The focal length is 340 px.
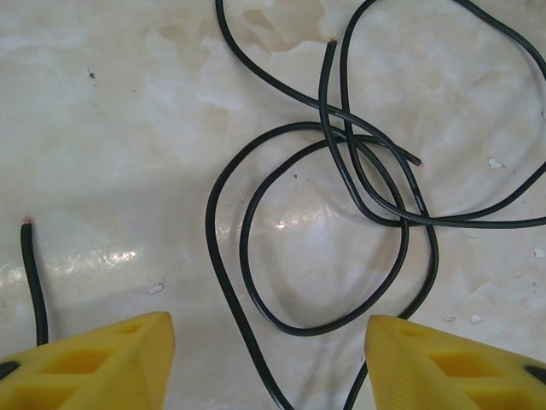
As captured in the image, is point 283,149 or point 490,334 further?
point 490,334

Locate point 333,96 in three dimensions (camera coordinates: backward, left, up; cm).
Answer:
(-15.3, -3.0, 5.1)

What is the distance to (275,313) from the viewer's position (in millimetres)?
138

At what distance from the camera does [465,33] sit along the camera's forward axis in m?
0.178

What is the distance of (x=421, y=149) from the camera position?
0.164m

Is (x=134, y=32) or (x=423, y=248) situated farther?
(x=423, y=248)

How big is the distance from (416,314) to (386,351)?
0.289 ft

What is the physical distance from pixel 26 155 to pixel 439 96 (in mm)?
185

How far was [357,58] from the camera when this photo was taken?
15.8 cm

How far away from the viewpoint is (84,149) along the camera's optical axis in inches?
4.83

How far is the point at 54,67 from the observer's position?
122mm

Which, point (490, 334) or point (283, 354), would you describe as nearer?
point (283, 354)

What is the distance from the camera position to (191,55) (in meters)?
0.137

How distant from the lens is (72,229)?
0.120 m

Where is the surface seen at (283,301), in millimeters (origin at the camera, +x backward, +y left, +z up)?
(-139, -7, -39)

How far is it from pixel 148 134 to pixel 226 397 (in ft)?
0.349

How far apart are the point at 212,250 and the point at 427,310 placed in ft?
0.350

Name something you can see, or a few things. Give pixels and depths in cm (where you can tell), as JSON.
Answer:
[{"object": "counter", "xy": [102, 154], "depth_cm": 12.4}, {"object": "black cables", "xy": [208, 231]}]
